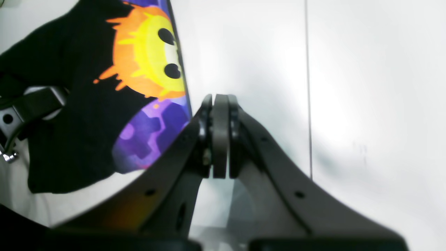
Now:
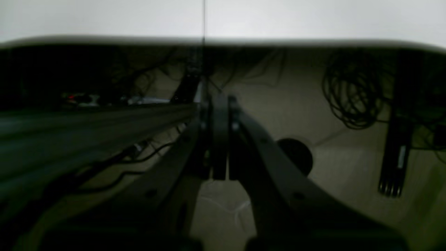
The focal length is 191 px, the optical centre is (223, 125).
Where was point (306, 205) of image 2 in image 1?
on the gripper
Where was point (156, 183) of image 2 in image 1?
on the gripper
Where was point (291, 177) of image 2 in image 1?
on the gripper
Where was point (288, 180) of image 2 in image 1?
on the gripper
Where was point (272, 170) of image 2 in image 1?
on the gripper
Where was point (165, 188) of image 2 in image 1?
on the gripper
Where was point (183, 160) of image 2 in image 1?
on the gripper
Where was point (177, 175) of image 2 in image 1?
on the gripper
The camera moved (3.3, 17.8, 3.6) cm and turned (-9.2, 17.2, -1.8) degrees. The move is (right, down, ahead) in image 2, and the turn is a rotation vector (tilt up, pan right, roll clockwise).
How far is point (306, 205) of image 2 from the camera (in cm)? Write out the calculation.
Match in image 1: it moves with the camera, so can't triangulate
Depth ≈ 5.4 cm
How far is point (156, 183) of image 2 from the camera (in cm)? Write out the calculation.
Match in image 1: it moves with the camera, so can't triangulate
Depth ≈ 6.2 cm
